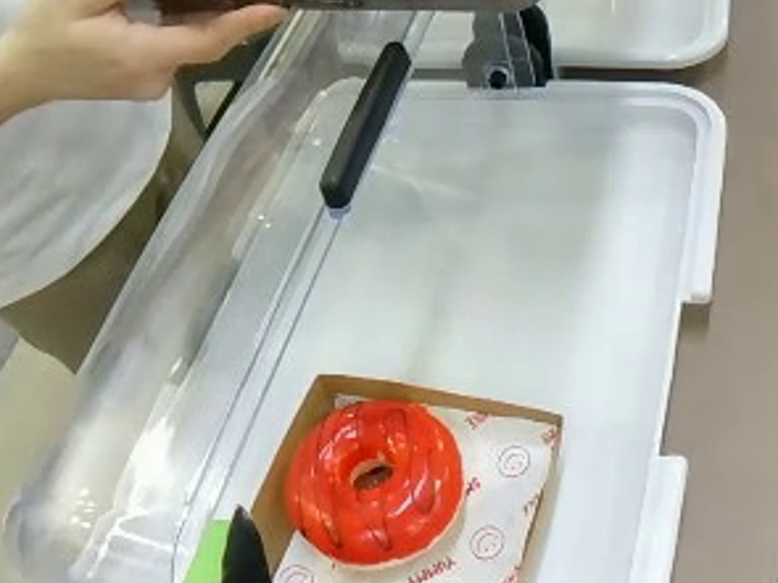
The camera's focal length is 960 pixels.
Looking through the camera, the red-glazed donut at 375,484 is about 474 millimetres away.
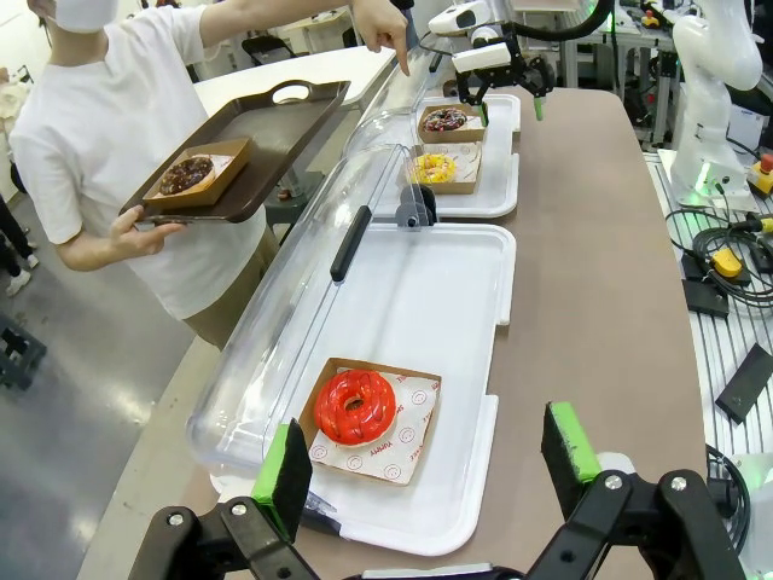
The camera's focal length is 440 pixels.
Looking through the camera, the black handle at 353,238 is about 402 millimetres away.
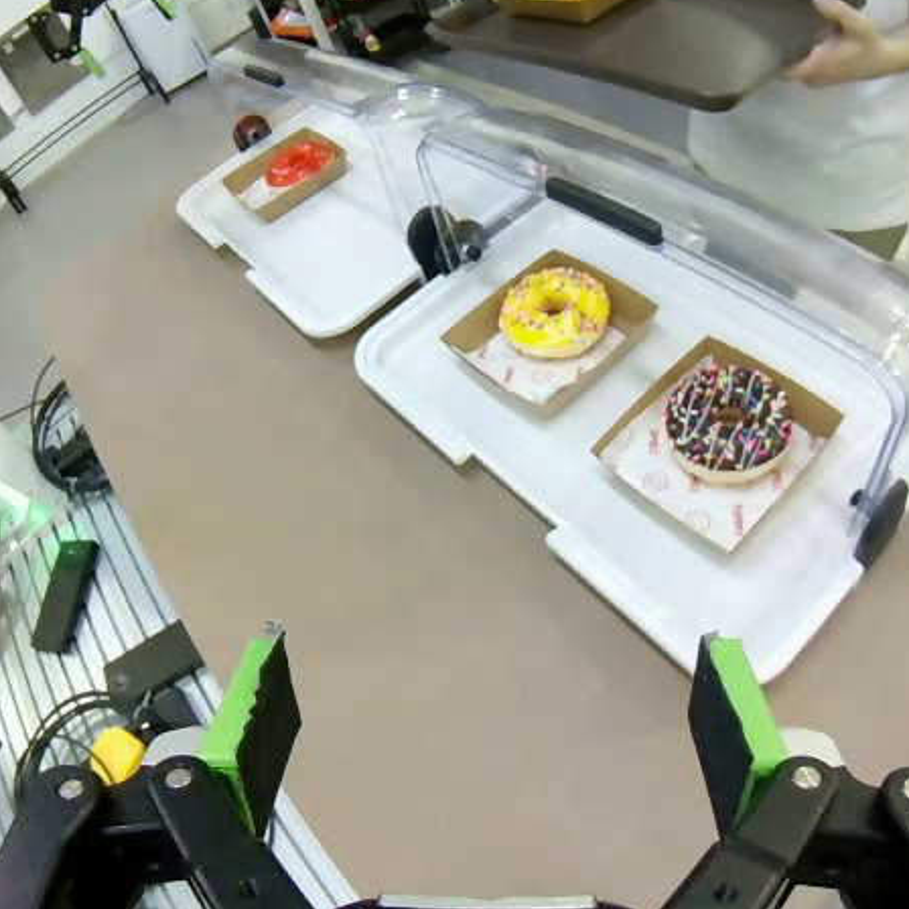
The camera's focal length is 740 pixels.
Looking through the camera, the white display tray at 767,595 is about 447 millimetres away.
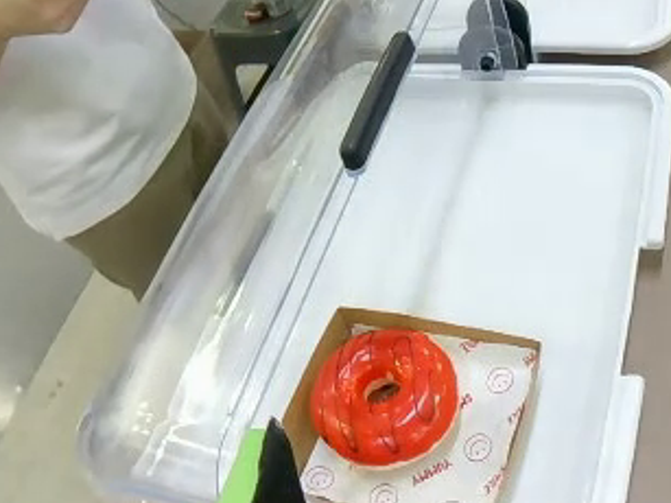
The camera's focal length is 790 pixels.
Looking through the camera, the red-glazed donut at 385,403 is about 468 millimetres away.
